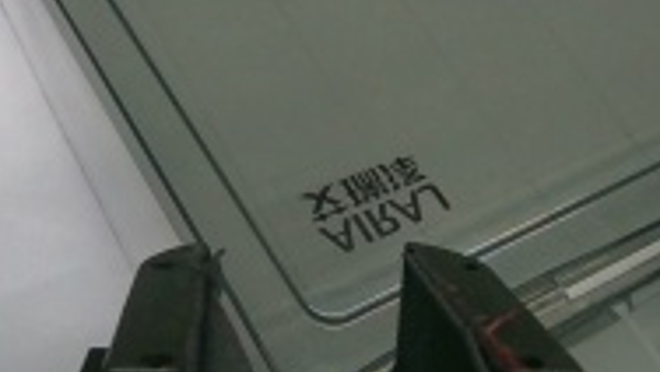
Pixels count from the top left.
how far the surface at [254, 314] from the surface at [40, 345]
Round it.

Approx. 0.04 m.

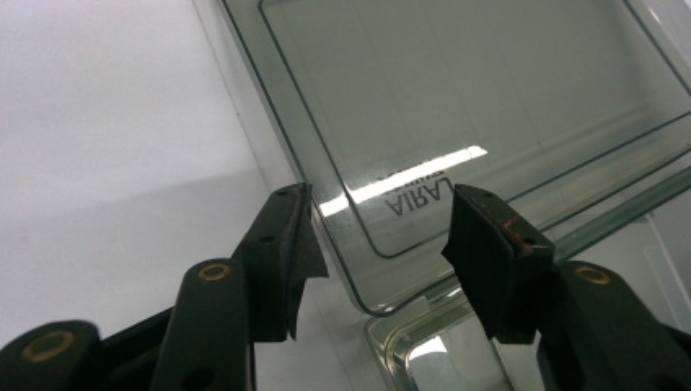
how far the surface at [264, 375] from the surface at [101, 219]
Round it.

Approx. 0.07 m.

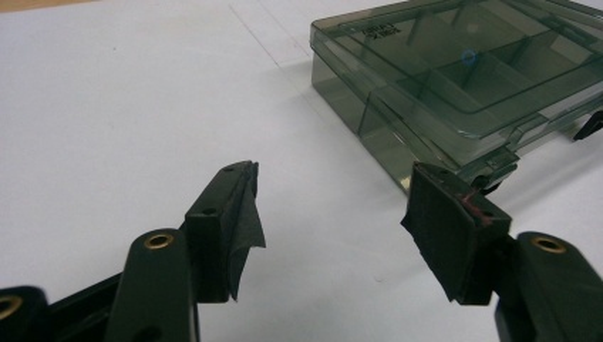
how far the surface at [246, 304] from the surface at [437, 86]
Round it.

Approx. 0.16 m.

